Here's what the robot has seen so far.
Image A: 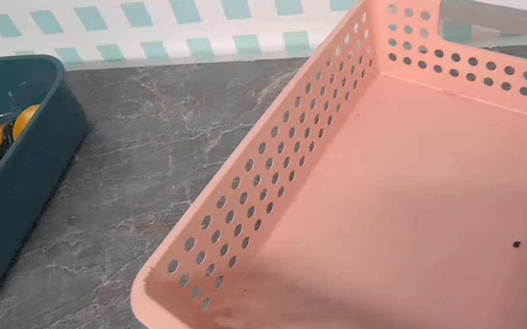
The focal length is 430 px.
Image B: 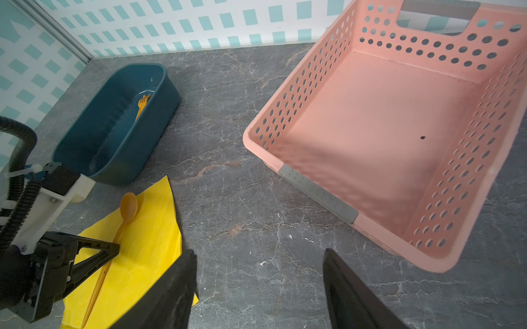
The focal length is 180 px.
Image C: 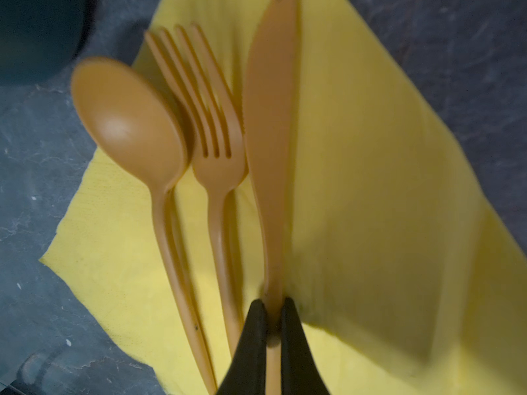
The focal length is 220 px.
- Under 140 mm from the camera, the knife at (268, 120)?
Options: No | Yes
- Yes
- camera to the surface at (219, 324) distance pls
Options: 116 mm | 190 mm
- 116 mm
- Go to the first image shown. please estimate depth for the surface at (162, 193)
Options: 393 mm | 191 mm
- 393 mm
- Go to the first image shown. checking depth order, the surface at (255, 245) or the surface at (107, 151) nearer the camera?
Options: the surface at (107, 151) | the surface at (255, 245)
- the surface at (255, 245)
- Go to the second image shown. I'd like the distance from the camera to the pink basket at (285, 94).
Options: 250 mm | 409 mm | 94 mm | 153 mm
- 250 mm
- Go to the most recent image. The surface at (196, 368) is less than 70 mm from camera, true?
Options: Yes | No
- No
